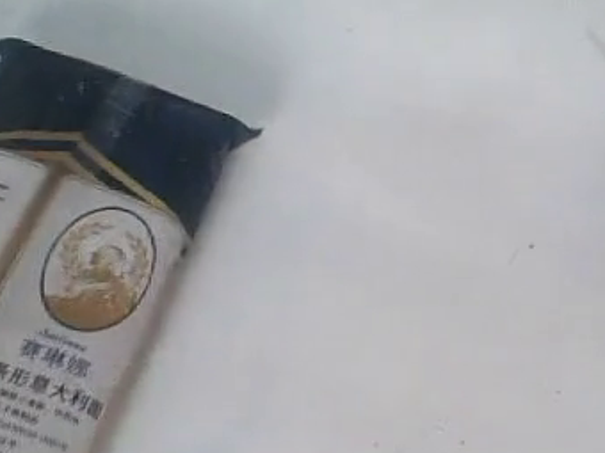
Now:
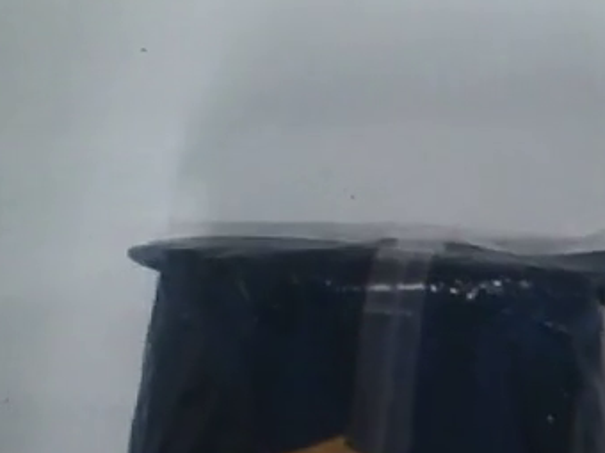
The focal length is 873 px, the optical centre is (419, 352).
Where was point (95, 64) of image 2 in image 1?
out of view
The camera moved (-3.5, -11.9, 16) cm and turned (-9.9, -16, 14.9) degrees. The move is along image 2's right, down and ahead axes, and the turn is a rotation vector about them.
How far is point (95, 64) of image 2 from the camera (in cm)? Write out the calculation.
Same point in image 1: out of view, so can't triangulate
Estimated depth ≈ 22.0 cm
